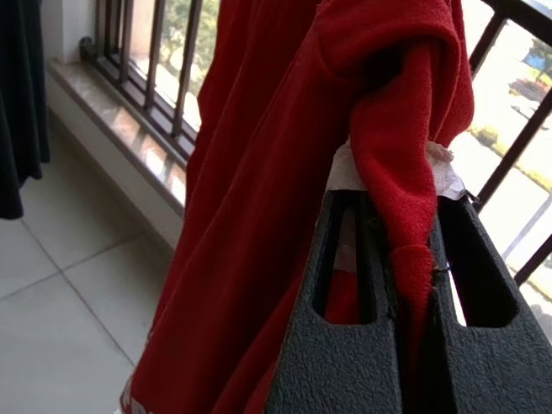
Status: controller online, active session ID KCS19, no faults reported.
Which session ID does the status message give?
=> The active session ID is KCS19.
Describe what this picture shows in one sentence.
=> A black gripper has part of a hanging red garment between its jaws, beside a dark railing with a bright outdoor view and a tiled floor below.
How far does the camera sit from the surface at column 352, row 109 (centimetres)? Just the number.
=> 12.3
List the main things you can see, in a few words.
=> Red garment, dark cloth, black gripper, railing, tiled floor
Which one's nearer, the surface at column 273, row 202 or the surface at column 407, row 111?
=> surface at column 407, row 111
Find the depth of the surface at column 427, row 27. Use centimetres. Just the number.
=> 11.1
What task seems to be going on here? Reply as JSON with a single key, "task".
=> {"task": "handling a hanging red garment with a gripper"}
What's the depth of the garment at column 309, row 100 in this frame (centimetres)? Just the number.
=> 13.2
